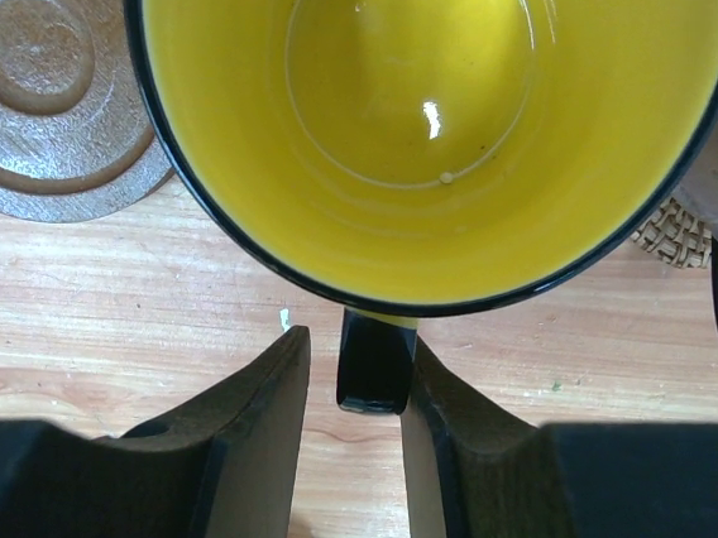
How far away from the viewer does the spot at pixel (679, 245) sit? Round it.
Roughly 17 centimeters.
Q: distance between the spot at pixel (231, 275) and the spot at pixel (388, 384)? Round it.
10 centimeters
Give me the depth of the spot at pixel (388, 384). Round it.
Close to 11 centimeters.
